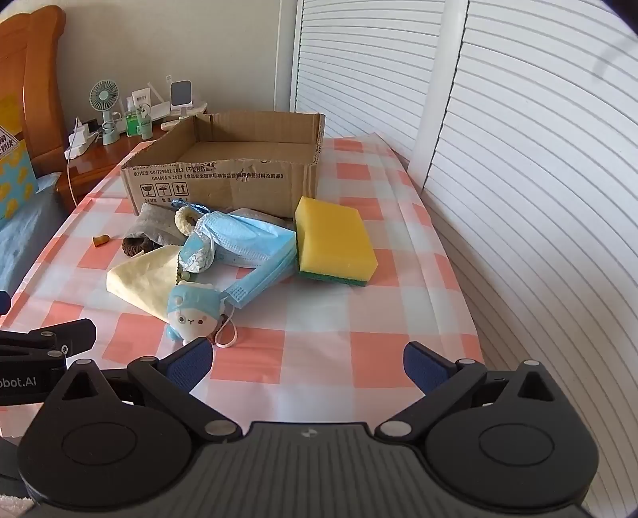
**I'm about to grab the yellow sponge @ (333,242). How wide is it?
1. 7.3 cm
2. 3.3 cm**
1. 7.3 cm

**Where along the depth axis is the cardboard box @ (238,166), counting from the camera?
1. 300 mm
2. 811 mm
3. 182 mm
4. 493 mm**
1. 300 mm

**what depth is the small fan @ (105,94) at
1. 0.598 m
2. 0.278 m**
1. 0.598 m

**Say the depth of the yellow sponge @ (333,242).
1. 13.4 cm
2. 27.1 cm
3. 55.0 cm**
2. 27.1 cm

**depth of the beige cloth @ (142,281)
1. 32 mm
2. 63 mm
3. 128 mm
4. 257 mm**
4. 257 mm

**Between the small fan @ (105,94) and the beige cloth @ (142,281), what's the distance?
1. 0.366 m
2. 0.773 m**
2. 0.773 m

